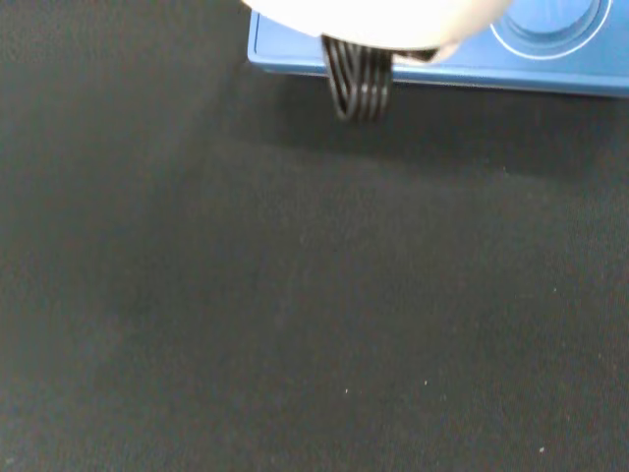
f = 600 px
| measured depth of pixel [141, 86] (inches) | 12 |
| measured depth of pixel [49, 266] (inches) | 11 |
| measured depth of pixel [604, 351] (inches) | 8 |
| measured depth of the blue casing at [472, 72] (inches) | 9 |
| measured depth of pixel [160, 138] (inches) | 12 |
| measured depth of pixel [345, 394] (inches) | 9 |
